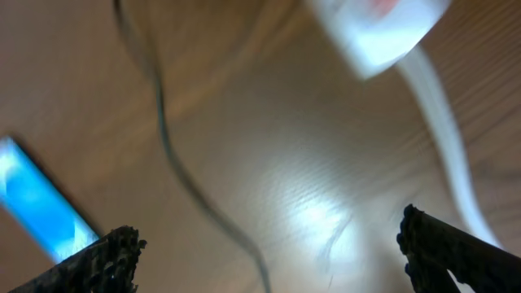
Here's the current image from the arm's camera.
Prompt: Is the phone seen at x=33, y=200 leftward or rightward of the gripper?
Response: left

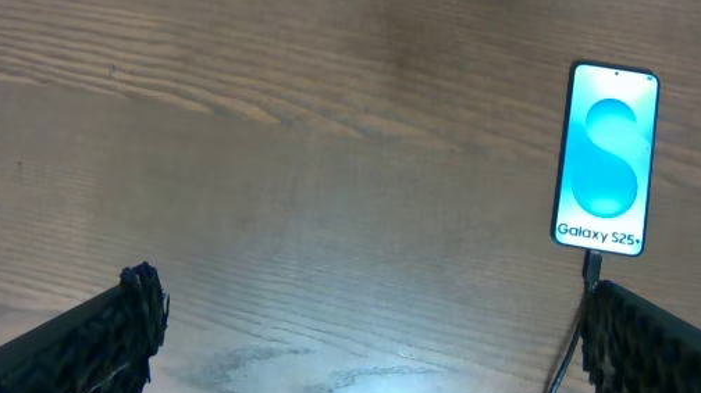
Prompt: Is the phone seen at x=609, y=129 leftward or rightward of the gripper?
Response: right

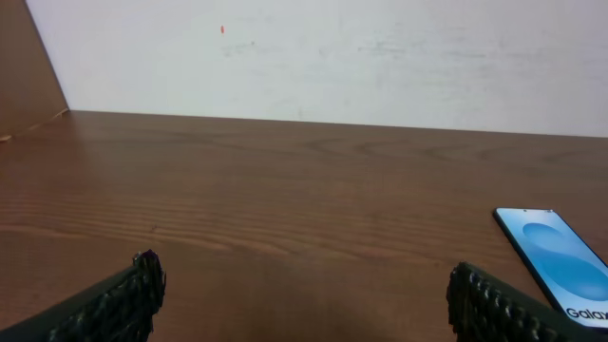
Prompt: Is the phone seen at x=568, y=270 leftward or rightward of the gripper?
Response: right

